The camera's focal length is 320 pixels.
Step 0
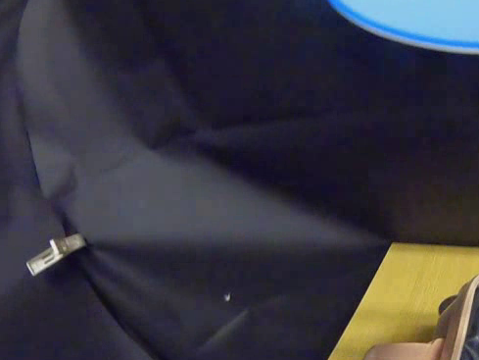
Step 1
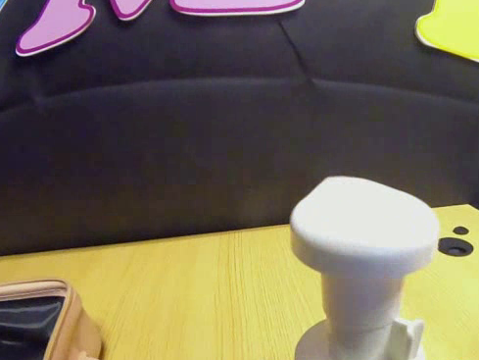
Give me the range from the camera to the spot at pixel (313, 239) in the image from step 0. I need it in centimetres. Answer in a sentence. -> The estimated depth of the spot at pixel (313, 239) in the image from step 0 from the camera is 47.4cm.
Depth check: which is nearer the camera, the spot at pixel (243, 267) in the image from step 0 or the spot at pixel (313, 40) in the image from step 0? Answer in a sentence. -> Of the spot at pixel (243, 267) in the image from step 0 and the spot at pixel (313, 40) in the image from step 0, the one in front from the camera's view is the spot at pixel (313, 40) in the image from step 0.
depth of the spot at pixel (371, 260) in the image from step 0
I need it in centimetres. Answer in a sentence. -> The estimated depth of the spot at pixel (371, 260) in the image from step 0 from the camera is 47.4cm.
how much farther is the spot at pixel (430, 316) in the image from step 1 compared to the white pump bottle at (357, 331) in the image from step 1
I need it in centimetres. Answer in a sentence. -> The camera's distance to the spot at pixel (430, 316) in the image from step 1 is greater than its distance to the white pump bottle at (357, 331) in the image from step 1 by 15.5cm.
